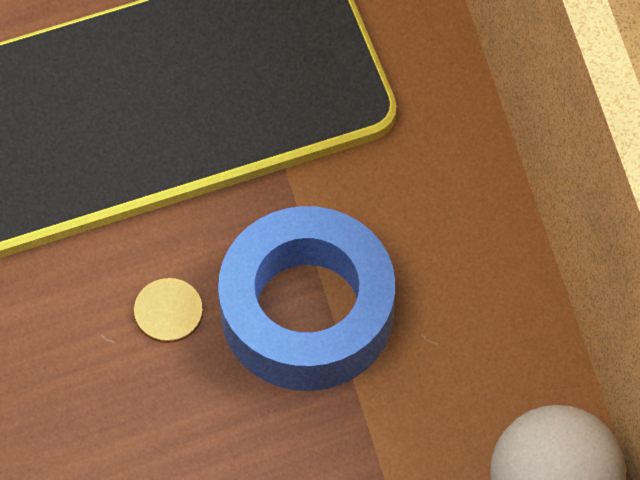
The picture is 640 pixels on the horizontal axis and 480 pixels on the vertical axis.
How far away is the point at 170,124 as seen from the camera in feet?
2.836

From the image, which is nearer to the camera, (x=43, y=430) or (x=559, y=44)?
(x=559, y=44)

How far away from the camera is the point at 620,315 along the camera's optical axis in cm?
77.9

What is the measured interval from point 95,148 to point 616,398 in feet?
0.602

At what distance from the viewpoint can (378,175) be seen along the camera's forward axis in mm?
865

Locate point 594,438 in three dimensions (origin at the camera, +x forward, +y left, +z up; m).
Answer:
(0.785, -0.079, -0.057)

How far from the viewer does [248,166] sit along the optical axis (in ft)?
2.815

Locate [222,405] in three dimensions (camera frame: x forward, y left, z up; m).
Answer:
(0.831, 0.030, -0.051)

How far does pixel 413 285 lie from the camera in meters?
0.848

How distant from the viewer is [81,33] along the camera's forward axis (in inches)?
34.63

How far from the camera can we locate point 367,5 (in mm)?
893

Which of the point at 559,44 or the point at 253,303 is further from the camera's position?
the point at 253,303

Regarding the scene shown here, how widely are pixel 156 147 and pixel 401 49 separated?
0.089m

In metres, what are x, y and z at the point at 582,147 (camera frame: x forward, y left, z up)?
(0.775, -0.075, 0.026)

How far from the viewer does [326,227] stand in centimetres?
83.6

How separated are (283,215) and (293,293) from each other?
0.086 ft

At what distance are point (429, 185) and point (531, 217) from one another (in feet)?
0.111

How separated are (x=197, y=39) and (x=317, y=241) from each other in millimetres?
87

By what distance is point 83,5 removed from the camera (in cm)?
89.4

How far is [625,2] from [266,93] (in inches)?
4.84
